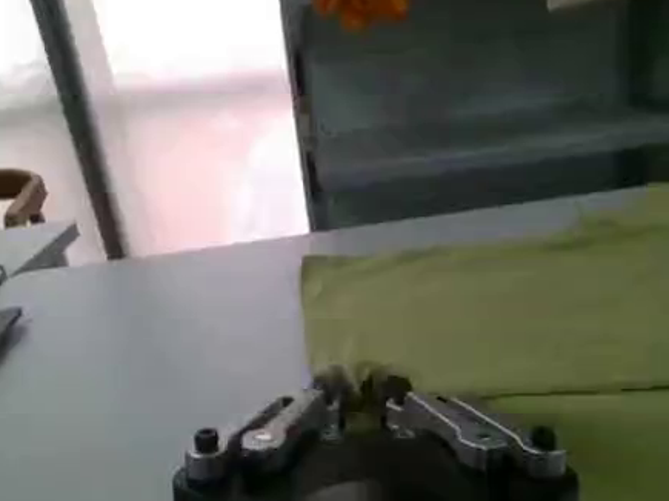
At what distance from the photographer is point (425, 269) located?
446mm

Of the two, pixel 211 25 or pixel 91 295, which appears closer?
pixel 91 295

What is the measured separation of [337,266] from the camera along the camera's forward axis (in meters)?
0.47

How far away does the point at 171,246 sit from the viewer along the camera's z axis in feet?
5.76

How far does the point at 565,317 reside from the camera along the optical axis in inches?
13.79

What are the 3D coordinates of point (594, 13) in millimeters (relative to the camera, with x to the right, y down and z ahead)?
(701, -641, 1380)

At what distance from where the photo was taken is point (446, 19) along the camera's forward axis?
1.35 meters

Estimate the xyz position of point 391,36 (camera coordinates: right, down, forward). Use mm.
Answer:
(150, -567, 1353)

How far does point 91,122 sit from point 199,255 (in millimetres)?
1284

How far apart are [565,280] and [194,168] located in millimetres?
1443

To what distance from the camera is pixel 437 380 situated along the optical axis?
30.0 cm

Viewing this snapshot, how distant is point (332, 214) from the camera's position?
1.49m

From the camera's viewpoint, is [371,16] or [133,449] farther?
[371,16]

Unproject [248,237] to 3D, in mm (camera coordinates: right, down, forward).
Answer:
(-297, -44, 1744)

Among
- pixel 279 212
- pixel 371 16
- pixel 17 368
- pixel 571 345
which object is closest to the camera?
pixel 571 345

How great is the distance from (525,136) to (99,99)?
1254 millimetres

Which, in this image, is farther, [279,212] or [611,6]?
[279,212]

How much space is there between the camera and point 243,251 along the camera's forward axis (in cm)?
54.3

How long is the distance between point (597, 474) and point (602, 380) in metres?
0.07

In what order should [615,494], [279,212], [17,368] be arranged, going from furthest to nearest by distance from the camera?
[279,212], [17,368], [615,494]

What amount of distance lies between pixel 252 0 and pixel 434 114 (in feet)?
2.04

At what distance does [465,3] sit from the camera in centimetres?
133.9

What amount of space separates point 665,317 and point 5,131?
183.8cm
